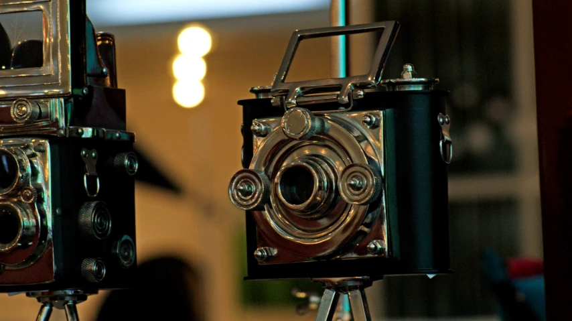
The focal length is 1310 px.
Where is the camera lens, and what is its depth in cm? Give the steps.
Pixel: (297, 185)
Opposite edges: (294, 204), (299, 166)
Apparent size = sqrt((299 - 294)**2 + (204 - 166)**2) = 38 px
Physical size ~ 3.2 cm
Depth = focal length * physical size / apparent size = 1310 * 3.2 / 38 = 110.3 cm
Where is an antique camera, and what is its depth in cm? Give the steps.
Pixel: (345, 172)
Opposite edges: (323, 301), (373, 23)
Apparent size = sqrt((373 - 323)**2 + (301 - 23)**2) = 282 px
Physical size ~ 23.1 cm
Depth = focal length * physical size / apparent size = 1310 * 23.1 / 282 = 107.3 cm
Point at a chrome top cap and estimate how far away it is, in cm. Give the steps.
Pixel: (409, 81)
Opposite edges: (381, 82), (438, 80)
Apparent size = sqrt((438 - 381)**2 + (82 - 80)**2) = 57 px
Physical size ~ 4.7 cm
Depth = focal length * physical size / apparent size = 1310 * 4.7 / 57 = 108.0 cm
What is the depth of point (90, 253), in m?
1.169
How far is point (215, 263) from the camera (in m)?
1.342
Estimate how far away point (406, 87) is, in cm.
108.5
